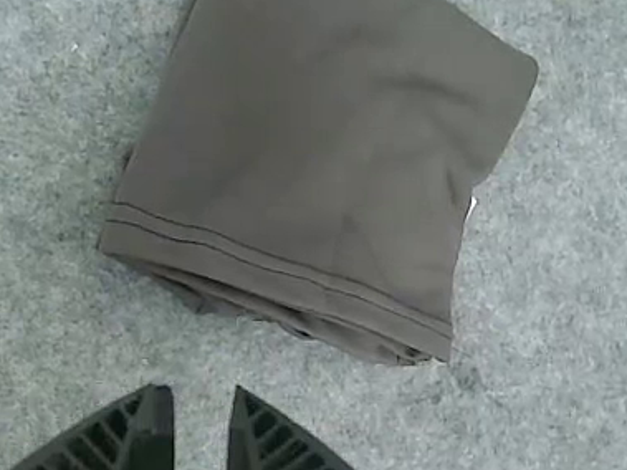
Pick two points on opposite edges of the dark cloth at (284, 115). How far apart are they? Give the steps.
Actual size ≈ 14.0 cm
Endpoints: (165, 71), (472, 185)
Size in pixels = √((472 − 165)² + (185 − 71)²) = 327 px
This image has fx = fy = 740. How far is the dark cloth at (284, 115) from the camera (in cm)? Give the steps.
Depth = focal length × actual size ÷ size in pixels = 740 × 14.0 ÷ 327 = 31.7 cm
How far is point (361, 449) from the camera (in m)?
0.322
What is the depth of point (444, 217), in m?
0.323
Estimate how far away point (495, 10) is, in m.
0.351
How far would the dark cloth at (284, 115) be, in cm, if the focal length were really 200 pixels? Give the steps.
Depth = focal length × actual size ÷ size in pixels = 200 × 14.0 ÷ 327 = 8.6 cm
